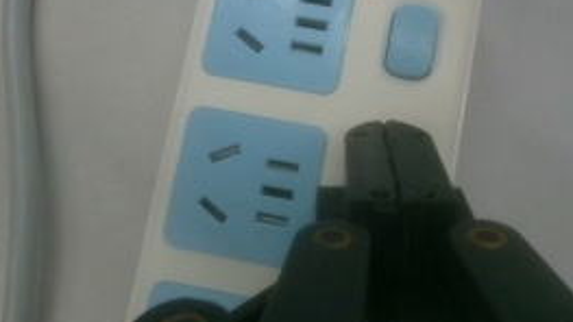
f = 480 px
> What is the real-world size of the small blue switch at its longest? No need to be exact.
0.02 m
> How far back from the lens is the small blue switch? No need to be exact.
0.11 m
